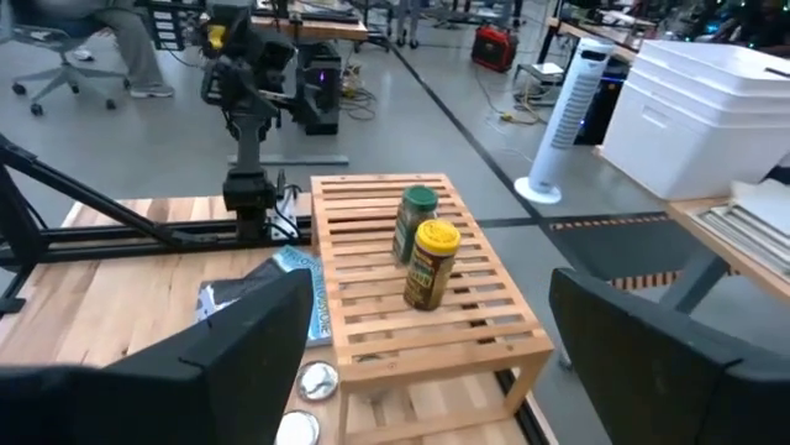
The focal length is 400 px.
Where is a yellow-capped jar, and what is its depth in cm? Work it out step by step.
Location: (437, 236)
Opposite edges: (410, 258), (451, 270)
Apparent size = sqrt((451 - 410)^2 + (270 - 258)^2) = 43 px
Physical size ≈ 4.7 cm
Depth = focal length * physical size / apparent size = 400 * 4.7 / 43 = 43.7 cm
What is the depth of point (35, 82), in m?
2.765
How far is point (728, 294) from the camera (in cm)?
207.0
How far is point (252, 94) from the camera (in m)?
0.520
